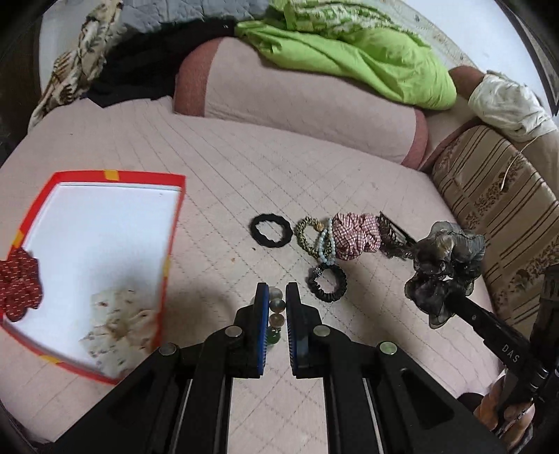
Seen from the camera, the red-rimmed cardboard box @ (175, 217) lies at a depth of 23.2 centimetres.
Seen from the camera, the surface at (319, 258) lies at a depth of 29.0 centimetres.
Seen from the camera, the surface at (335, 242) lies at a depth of 29.8 centimetres.
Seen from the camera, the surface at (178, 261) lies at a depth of 22.8 centimetres.
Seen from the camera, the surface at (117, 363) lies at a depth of 11.2 centimetres.
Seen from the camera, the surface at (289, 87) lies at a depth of 43.9 centimetres.
